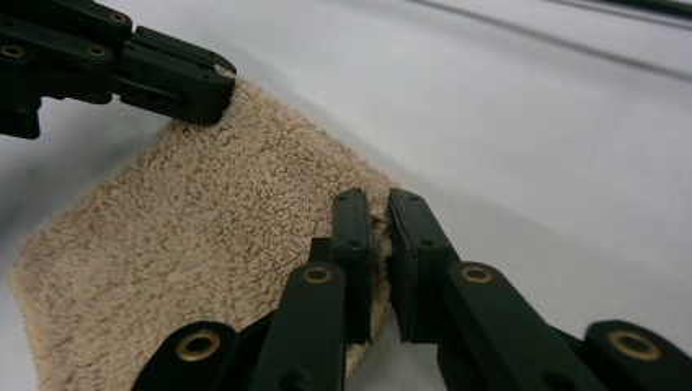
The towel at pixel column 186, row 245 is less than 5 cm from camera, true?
No

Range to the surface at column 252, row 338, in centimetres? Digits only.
6.2

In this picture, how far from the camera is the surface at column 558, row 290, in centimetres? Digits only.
10.3

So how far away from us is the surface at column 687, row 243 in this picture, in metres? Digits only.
0.099

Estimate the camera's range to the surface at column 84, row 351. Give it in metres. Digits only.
0.101

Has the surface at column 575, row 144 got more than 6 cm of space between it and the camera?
Yes

